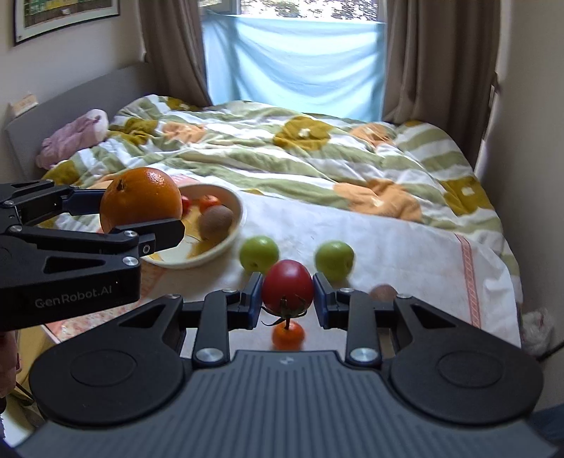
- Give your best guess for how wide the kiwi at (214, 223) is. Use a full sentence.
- In reality, the kiwi at (214, 223) is 53 mm wide.
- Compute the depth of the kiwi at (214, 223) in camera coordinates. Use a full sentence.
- The kiwi at (214, 223) appears at a camera distance of 377 mm.
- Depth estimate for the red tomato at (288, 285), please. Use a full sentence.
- The estimated depth of the red tomato at (288, 285) from the camera is 126 mm.
